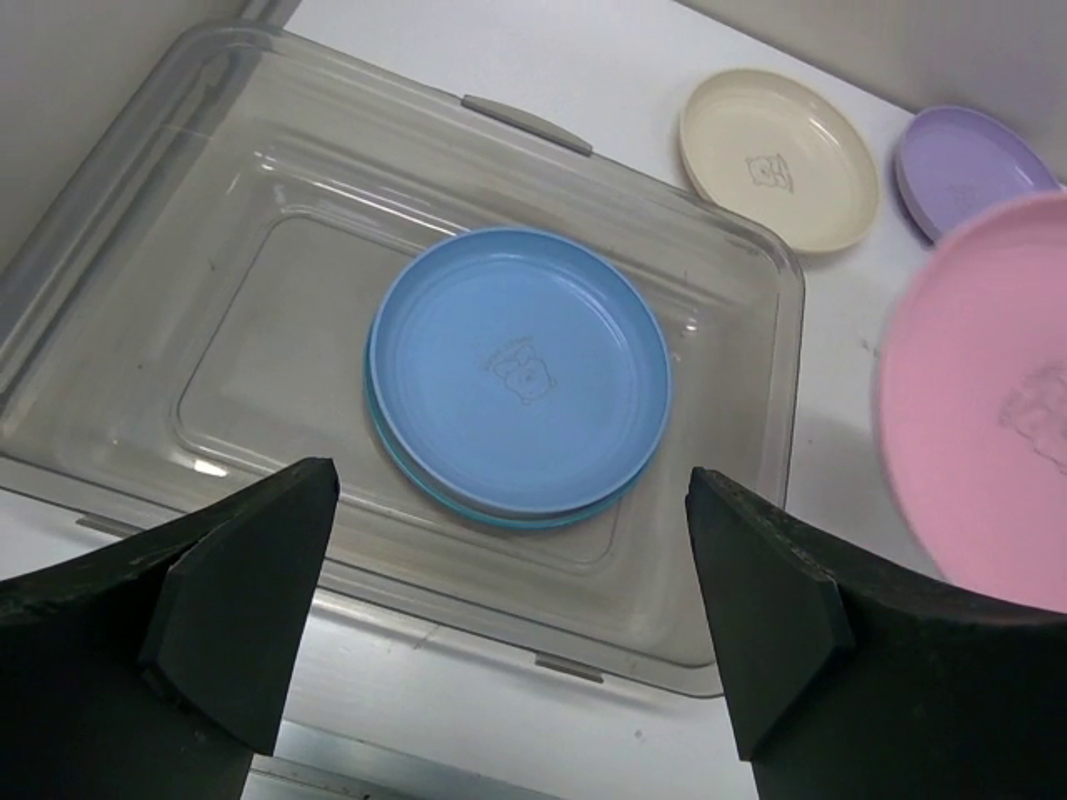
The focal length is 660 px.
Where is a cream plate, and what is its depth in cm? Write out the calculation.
Location: (772, 154)
Edges: (687, 104), (875, 210)
Apparent span = √((875 - 687)² + (210 - 104)²) = 216 px
True span ≈ 19.8 cm
Distance = focal length × true span / apparent span = 660 × 19.8 / 216 = 60.5 cm
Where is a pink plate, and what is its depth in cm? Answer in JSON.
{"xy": [972, 382], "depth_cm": 28.6}
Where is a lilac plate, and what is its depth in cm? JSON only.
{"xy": [961, 162], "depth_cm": 65.8}
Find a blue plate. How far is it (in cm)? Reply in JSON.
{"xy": [520, 362], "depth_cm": 43.9}
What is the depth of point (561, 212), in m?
0.507
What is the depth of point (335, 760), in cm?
35.5
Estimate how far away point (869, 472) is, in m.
0.505
